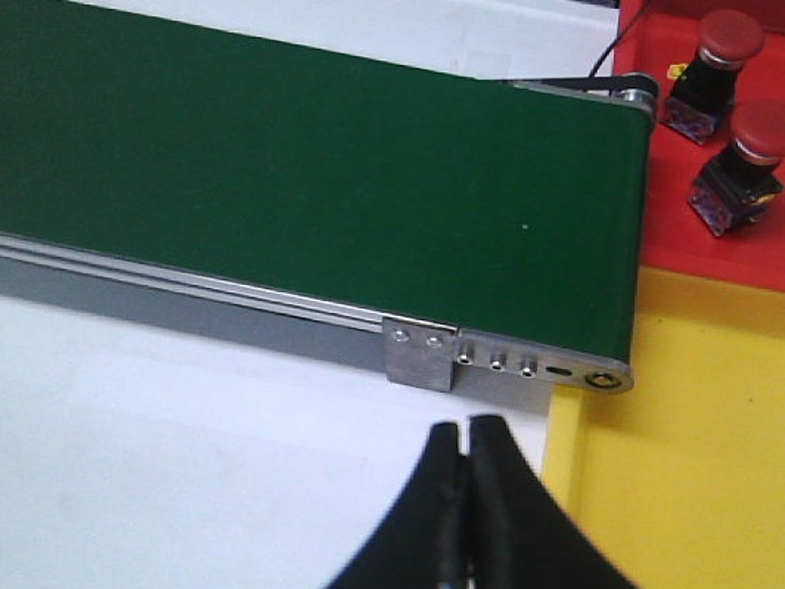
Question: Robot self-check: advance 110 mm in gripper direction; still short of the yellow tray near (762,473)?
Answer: Yes.

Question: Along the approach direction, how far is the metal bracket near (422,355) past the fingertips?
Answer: Roughly 209 mm.

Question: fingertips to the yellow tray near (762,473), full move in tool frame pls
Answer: 144 mm right, 146 mm down, 208 mm forward.

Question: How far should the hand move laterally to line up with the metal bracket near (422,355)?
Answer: 23 mm left.

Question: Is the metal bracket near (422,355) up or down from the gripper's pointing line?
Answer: Down.

